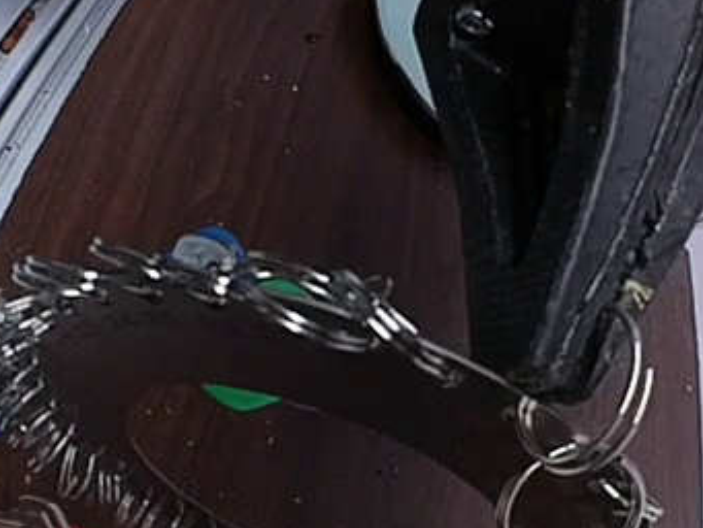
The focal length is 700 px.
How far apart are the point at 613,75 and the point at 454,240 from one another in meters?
0.425

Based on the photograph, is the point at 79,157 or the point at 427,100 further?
the point at 427,100

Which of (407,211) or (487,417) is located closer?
(487,417)

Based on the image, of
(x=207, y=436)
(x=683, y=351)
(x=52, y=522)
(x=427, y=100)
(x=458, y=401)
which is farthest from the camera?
(x=683, y=351)

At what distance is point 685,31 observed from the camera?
0.082 meters

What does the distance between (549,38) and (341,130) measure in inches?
14.16

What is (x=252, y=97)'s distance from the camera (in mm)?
420

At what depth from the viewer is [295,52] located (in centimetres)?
46.0

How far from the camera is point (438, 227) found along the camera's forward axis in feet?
1.626

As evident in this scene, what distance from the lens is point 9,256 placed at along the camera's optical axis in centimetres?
29.1

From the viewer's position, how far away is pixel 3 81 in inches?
12.31

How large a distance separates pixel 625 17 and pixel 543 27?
0.099 feet

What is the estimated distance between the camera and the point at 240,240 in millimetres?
382

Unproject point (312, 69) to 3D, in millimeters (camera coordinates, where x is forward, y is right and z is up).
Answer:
(466, -27, 133)

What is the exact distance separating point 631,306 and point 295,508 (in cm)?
29.5

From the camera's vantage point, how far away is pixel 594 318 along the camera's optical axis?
3.38 inches

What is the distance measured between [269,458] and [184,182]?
6.00 inches

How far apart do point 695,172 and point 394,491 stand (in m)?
0.339

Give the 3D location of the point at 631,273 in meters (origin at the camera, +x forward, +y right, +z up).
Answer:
(0.086, 0.036, -0.001)

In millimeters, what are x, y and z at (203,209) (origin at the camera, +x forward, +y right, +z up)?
(371, -80, 29)

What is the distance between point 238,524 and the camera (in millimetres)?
323

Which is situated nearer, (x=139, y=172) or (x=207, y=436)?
(x=207, y=436)

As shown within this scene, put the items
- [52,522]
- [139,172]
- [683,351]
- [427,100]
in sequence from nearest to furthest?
1. [52,522]
2. [139,172]
3. [427,100]
4. [683,351]
